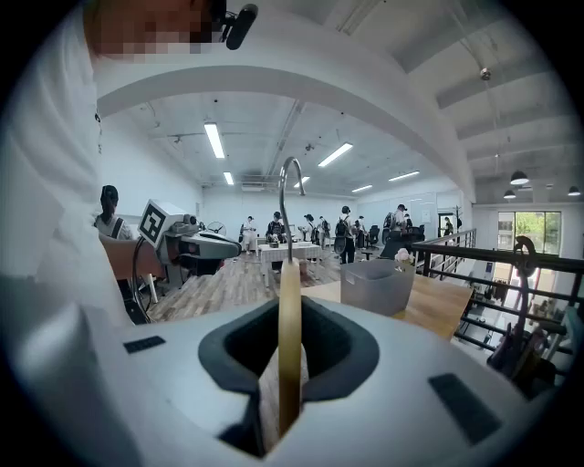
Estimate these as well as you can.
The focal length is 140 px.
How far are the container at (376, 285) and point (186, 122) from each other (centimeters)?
360
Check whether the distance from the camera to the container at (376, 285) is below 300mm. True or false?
false
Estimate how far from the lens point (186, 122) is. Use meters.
1.86
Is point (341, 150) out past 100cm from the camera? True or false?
true
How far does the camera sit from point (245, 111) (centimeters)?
206
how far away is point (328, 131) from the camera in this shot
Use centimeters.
294
